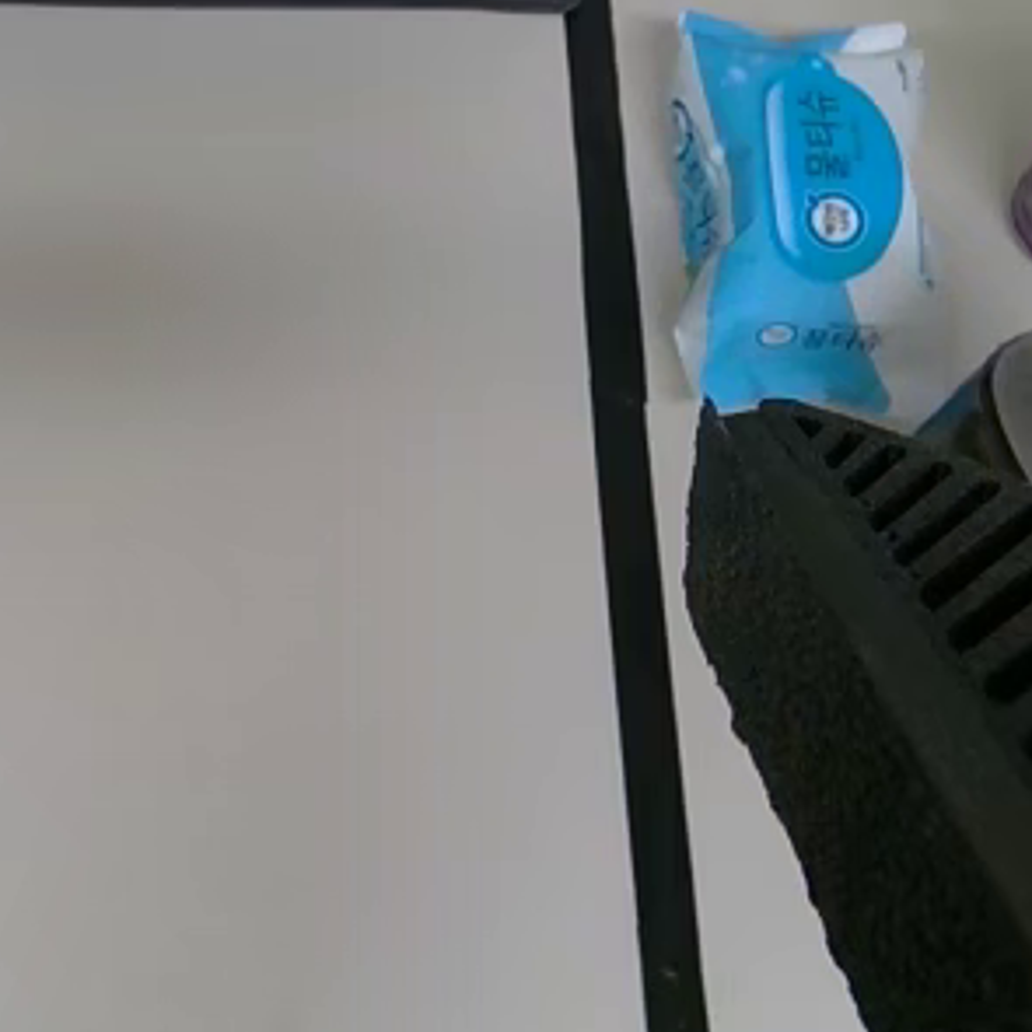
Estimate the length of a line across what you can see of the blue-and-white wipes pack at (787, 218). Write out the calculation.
Real size: about 8.0 cm
Opposite edges: (680, 218), (921, 218)
Apparent size = 921 - 680 = 241 px
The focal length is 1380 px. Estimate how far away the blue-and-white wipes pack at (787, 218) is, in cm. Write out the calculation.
Depth = focal length * real size / apparent size = 1380 * 8.0 / 241 = 45.8 cm
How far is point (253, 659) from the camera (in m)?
0.435
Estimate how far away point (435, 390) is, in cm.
47.4
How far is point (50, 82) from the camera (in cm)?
52.6
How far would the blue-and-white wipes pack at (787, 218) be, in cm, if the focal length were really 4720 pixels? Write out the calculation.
Depth = focal length * real size / apparent size = 4720 * 8.0 / 241 = 156.7 cm
